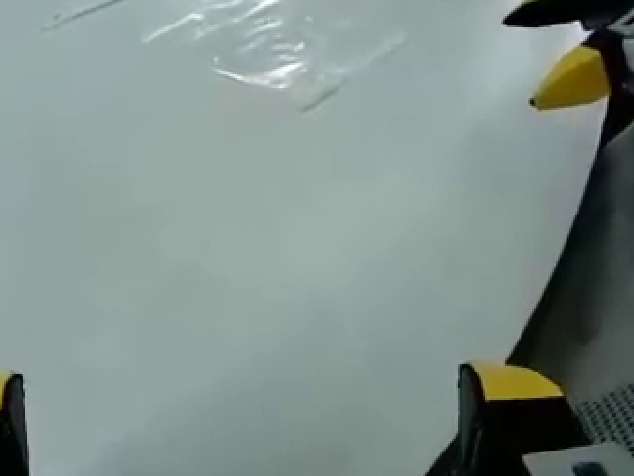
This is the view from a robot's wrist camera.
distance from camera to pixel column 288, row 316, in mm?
Roughly 186 millimeters from the viewpoint.
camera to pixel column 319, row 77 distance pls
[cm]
31.8 centimeters.
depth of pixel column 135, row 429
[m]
That's 0.145 meters.
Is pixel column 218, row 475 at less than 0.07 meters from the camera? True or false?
False.
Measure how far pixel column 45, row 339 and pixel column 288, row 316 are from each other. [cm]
About 11.6 centimeters apart.
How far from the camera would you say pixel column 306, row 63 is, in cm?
About 33.4 centimeters from the camera.
